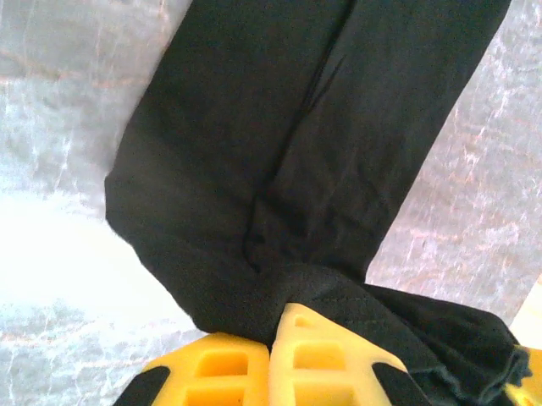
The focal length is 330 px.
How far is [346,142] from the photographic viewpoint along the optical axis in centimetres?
25.3

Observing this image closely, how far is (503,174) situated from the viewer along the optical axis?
1.283 ft

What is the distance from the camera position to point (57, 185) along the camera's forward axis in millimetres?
171

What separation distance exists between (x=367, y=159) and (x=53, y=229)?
223mm

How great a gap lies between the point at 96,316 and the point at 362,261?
217 millimetres

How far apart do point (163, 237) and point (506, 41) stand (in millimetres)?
359

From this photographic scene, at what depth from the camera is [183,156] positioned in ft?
0.637

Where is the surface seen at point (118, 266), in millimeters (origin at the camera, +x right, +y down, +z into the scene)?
(-89, 38, 200)

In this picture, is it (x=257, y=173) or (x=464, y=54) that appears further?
(x=464, y=54)

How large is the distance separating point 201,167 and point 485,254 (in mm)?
407

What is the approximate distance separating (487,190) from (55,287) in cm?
42.9

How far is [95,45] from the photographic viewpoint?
161mm

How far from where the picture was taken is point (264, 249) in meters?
0.241

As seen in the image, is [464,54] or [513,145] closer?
[464,54]

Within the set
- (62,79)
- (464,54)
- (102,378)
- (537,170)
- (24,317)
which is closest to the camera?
(62,79)

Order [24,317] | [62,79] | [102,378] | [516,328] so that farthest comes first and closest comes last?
[516,328], [102,378], [24,317], [62,79]

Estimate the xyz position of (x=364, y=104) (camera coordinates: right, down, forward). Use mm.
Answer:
(74, -75, 252)

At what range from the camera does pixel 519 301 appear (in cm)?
54.1

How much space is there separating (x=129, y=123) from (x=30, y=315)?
0.396 feet

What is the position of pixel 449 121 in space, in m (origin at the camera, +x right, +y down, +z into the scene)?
(0.171, -0.078, 0.311)

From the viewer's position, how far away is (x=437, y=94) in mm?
290

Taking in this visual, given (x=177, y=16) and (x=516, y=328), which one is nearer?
(x=177, y=16)

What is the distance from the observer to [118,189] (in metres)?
0.184
